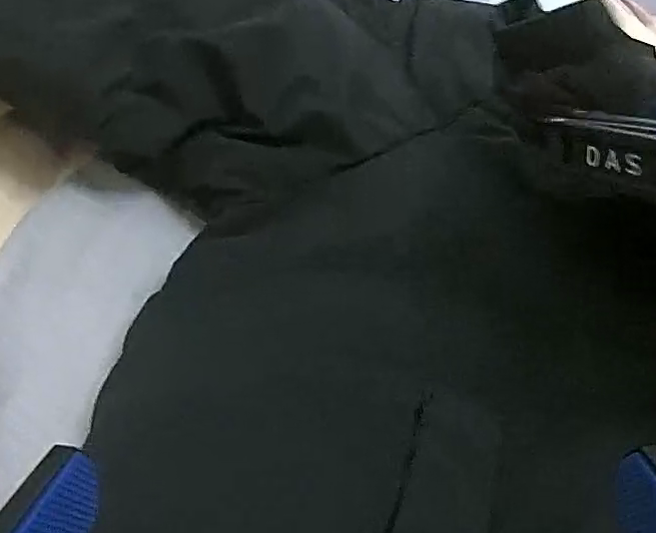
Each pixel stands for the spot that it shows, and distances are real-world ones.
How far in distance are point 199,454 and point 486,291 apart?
125 millimetres

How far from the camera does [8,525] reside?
0.079m

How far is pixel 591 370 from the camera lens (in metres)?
0.205

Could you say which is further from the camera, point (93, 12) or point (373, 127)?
point (373, 127)

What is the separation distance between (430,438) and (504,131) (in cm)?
20.5

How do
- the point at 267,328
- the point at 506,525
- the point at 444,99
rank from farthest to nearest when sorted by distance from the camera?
the point at 444,99
the point at 267,328
the point at 506,525

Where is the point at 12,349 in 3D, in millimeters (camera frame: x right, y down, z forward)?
(-110, 29, 192)

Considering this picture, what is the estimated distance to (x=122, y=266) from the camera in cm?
23.0

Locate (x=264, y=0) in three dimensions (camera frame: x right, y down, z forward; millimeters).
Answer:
(-30, -122, 263)

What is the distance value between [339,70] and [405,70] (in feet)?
0.263

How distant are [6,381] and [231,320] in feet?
0.264

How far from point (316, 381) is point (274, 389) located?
0.54 inches

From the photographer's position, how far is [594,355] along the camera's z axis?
21.0 cm

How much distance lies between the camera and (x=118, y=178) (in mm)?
265

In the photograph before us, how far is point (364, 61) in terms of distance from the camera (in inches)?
11.75

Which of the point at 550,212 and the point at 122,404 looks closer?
the point at 122,404

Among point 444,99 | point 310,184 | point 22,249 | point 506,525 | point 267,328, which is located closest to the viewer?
point 506,525

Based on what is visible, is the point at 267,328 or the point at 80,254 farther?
the point at 80,254

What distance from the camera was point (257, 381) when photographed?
17.9 centimetres

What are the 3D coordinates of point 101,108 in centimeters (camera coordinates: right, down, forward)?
(-9.4, -6.5, 23.6)

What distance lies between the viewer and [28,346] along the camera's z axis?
0.194 m

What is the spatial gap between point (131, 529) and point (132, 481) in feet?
0.045

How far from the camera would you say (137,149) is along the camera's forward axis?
0.245m
